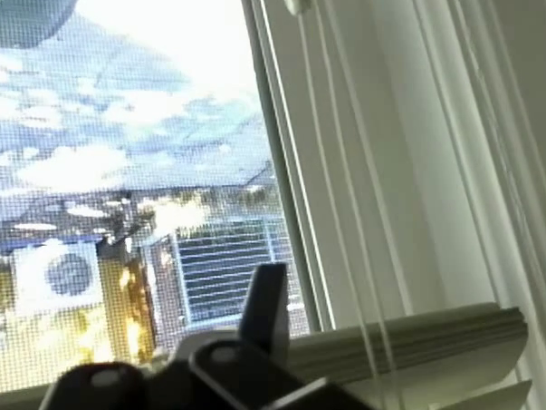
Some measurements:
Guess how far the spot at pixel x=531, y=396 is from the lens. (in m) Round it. ~0.26 m
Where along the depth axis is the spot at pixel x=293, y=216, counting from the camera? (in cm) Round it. ~29 cm
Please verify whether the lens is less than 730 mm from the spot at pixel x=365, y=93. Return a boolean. True
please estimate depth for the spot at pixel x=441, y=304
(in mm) ~279 mm
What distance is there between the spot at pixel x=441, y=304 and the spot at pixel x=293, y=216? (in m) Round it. ~0.07 m
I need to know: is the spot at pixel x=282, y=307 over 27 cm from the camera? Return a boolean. False
